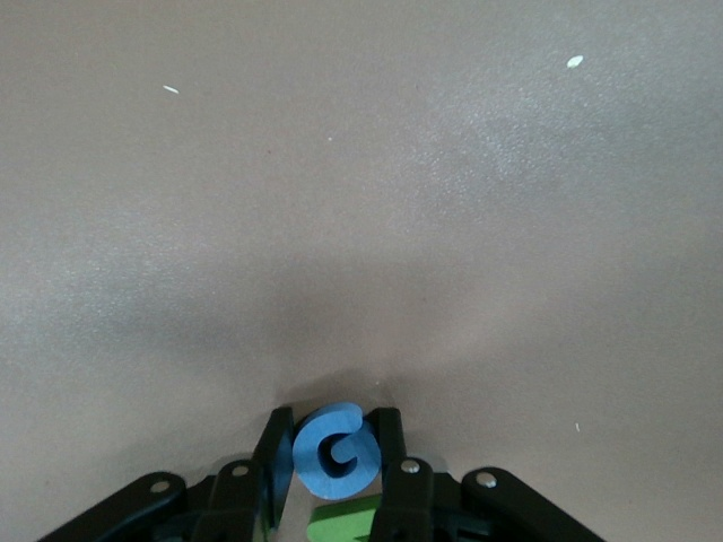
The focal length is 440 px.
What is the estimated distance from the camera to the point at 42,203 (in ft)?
0.495

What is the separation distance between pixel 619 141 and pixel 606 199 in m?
0.019

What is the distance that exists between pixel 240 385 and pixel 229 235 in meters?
0.054

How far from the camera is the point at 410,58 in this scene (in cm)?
14.3

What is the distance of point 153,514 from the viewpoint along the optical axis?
100 mm

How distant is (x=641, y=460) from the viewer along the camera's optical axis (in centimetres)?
15.6

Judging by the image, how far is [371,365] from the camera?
15.4 centimetres

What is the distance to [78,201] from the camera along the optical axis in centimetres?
15.1

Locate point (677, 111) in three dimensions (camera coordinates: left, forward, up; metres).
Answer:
(-0.103, 0.143, 0.053)

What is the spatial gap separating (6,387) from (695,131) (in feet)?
0.844

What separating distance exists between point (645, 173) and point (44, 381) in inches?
8.80

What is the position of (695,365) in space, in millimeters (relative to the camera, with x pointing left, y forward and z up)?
(-116, 152, -32)

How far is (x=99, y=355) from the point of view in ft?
0.513

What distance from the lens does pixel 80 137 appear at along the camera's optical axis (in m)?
0.148

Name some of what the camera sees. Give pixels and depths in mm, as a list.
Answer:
- green letter (346, 523): 154 mm
